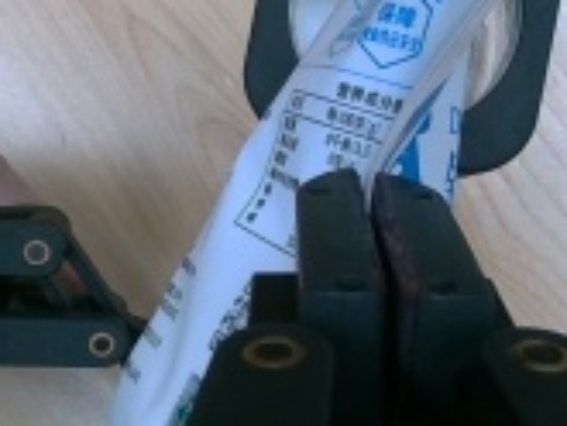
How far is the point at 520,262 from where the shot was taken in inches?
10.26

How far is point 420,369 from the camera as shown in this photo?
80mm

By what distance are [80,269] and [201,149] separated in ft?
0.40

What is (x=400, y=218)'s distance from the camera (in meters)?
0.10

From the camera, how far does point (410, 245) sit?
8.8 centimetres

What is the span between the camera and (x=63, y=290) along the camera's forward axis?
0.15m

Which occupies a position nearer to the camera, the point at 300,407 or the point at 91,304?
the point at 300,407

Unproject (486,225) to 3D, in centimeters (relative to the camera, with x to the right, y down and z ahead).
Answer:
(7.1, 0.4, 26.1)

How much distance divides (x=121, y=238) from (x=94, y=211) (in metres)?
0.01

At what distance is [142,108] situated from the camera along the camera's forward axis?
0.27 meters

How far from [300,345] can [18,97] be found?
228mm

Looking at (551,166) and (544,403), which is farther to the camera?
(551,166)

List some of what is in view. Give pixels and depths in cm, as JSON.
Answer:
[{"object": "pouch", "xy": [383, 56], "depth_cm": 12.1}]

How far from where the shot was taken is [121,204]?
27.0cm

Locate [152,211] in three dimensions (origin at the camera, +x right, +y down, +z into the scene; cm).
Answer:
(-4.7, -0.1, 26.9)

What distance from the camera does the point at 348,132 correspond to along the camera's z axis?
0.415 feet

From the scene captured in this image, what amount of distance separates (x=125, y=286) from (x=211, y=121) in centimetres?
6.7

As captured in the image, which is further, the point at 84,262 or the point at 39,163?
the point at 39,163
